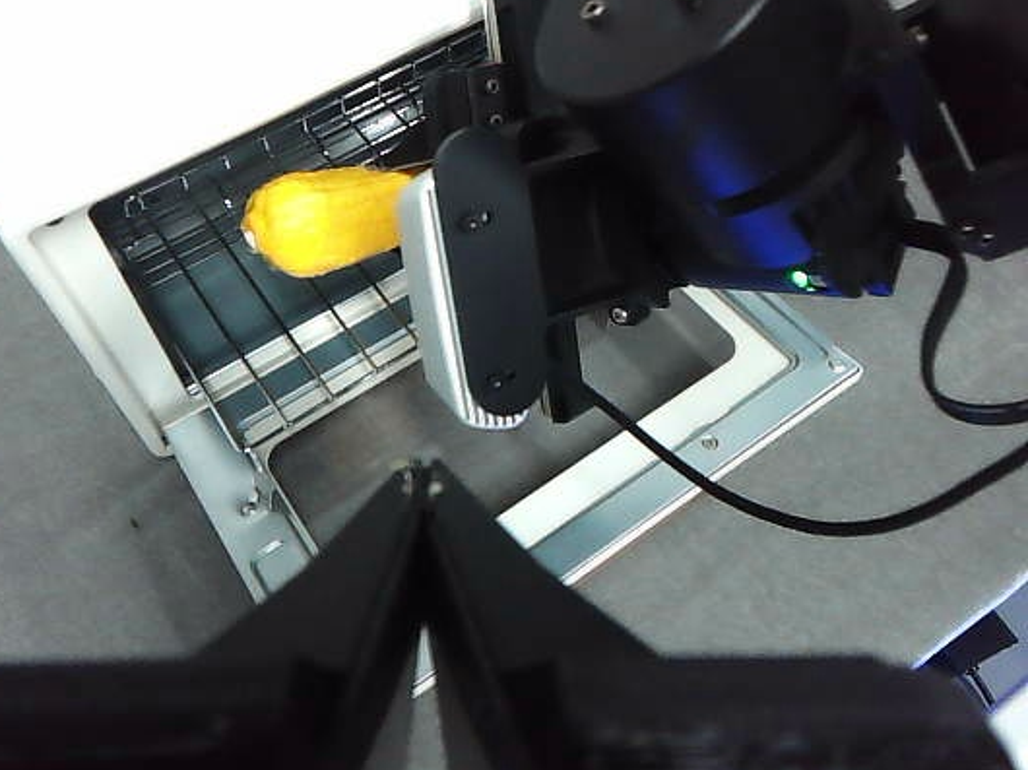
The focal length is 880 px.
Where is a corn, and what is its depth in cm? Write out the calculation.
Pixel: (315, 222)
Endpoints: (322, 171), (334, 267)
Apparent size = √((334 - 322)² + (267 - 171)²) = 97 px
Physical size ≈ 3.0 cm
Depth = focal length · physical size / apparent size = 880 · 3.0 / 97 = 27.2 cm
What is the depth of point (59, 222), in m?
0.286
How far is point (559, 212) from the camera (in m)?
0.226
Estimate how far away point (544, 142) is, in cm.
22.9
